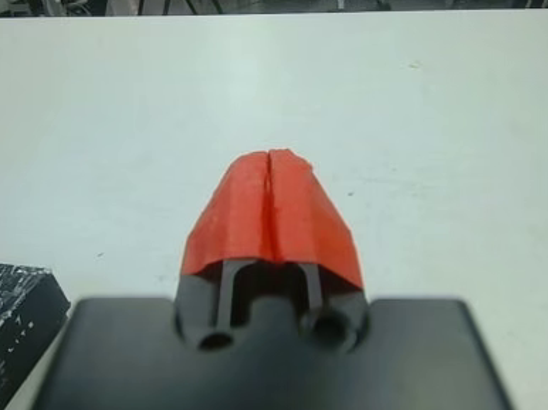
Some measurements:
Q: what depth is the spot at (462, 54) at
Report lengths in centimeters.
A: Close to 44.7 cm.
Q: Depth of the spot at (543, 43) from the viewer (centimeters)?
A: It's roughly 45.7 cm from the lens.
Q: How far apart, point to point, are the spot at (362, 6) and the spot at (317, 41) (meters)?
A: Best guess: 2.426 m.
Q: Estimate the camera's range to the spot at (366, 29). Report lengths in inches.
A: Roughly 21.5 in from the viewpoint.
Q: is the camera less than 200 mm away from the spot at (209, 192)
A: Nope
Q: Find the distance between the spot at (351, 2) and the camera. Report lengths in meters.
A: It's 2.715 m away.
